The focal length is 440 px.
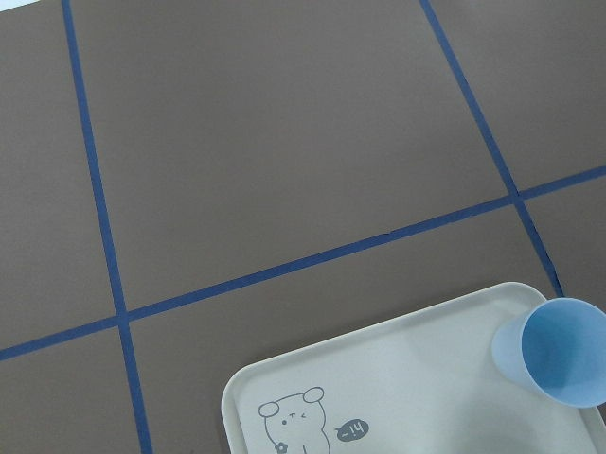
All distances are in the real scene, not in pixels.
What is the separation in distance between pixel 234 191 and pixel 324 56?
183 millimetres

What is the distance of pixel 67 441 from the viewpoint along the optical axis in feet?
1.276

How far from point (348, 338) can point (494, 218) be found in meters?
0.184

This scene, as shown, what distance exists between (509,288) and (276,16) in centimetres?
38.4

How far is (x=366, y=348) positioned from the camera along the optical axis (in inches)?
15.78

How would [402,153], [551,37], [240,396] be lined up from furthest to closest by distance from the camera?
[551,37] → [402,153] → [240,396]

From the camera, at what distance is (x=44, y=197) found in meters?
0.453

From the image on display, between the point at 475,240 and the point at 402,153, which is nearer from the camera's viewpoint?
the point at 475,240

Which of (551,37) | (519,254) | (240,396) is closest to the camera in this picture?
(240,396)

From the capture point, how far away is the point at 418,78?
47.5cm

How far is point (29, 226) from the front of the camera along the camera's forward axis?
444mm

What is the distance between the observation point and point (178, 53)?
49.4 centimetres

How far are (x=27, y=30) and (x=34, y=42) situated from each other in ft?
0.063

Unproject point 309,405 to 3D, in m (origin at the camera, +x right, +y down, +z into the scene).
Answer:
(0.005, 0.156, 0.389)

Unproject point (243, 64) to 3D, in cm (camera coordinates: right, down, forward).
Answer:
(-6.6, -18.3, 48.7)

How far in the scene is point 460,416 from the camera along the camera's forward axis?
15.08 inches

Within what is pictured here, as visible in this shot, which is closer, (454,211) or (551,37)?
(454,211)

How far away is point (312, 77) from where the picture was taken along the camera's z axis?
0.480 metres

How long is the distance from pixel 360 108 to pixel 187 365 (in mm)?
310

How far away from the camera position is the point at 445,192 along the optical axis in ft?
1.443

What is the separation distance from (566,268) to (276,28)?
0.393 metres

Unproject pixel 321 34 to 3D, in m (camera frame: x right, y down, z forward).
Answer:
(0.020, -0.219, 0.495)
